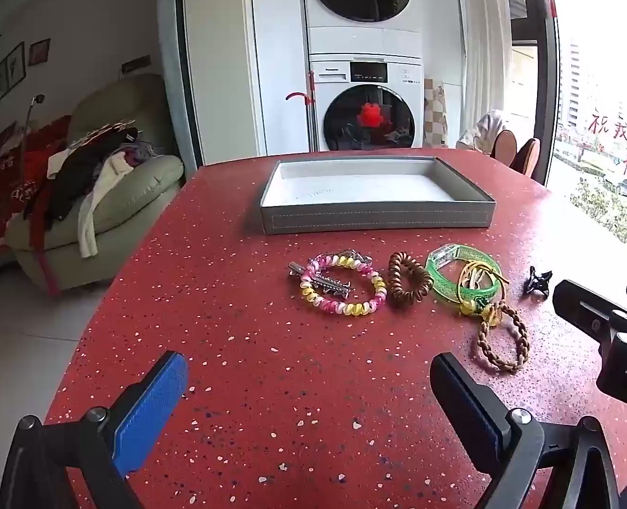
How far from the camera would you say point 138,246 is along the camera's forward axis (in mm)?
344

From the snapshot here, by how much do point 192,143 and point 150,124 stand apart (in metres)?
0.39

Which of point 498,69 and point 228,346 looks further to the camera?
point 498,69

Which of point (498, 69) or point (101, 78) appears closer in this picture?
point (498, 69)

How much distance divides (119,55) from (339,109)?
5.717 feet

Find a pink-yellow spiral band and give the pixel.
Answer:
[355,309]

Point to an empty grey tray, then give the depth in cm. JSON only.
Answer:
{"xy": [375, 220], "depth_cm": 31.7}

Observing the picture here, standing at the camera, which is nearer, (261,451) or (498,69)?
(261,451)

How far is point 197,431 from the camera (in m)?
0.14

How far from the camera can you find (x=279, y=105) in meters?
1.35

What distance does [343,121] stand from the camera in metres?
1.37

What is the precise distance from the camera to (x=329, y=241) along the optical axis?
1.019 feet

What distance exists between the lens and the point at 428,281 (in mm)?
216

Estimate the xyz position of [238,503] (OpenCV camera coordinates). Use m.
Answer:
(-0.038, 0.127, 0.103)

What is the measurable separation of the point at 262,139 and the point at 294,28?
629 mm

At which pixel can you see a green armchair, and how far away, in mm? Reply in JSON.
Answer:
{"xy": [117, 203], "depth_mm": 879}

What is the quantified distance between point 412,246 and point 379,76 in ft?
4.35

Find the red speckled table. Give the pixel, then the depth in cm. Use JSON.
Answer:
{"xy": [281, 418], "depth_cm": 14.8}

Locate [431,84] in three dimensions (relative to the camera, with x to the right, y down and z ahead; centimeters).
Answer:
(65.5, -95.3, 131.3)

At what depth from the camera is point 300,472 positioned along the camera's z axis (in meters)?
0.12

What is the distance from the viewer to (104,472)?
38mm

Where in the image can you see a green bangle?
(464, 273)

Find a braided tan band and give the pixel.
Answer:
(502, 341)
